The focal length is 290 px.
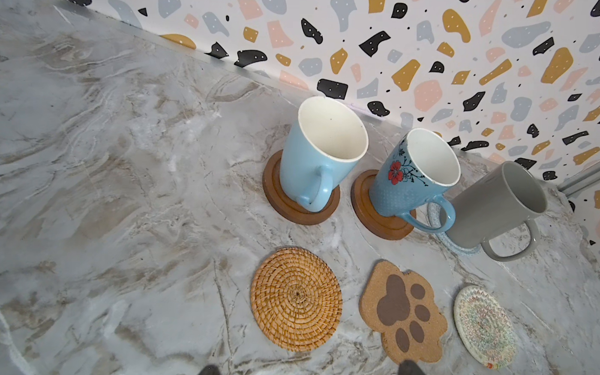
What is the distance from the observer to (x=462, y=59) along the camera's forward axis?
49.1 centimetres

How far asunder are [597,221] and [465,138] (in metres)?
0.388

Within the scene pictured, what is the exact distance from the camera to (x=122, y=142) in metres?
0.336

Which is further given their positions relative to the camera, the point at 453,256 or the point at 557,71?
the point at 557,71

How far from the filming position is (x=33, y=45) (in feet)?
1.180

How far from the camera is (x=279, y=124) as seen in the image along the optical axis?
44.3 centimetres

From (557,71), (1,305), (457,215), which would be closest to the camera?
(1,305)

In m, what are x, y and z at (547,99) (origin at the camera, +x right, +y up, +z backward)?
(0.466, 0.153, -0.543)

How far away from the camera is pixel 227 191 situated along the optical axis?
35.2 centimetres

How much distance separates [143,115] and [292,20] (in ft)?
0.813

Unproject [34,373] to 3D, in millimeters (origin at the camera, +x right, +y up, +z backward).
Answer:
(-200, -132, -213)

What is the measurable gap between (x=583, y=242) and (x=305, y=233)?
0.659 meters

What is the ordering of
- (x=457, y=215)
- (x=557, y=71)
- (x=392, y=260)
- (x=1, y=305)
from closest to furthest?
1. (x=1, y=305)
2. (x=392, y=260)
3. (x=457, y=215)
4. (x=557, y=71)

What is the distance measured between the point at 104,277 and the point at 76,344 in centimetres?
5.3

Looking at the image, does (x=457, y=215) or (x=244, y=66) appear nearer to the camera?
(x=457, y=215)

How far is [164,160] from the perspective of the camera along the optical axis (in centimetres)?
34.4

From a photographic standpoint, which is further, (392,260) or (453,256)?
(453,256)

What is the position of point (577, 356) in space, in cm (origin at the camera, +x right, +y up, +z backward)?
(44.3, -25.2, -42.5)

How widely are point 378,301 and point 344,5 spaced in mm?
385

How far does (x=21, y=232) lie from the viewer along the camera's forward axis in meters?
0.258

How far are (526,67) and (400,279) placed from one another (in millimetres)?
416

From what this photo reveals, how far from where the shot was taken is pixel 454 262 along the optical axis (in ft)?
1.415

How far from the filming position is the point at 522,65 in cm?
49.5
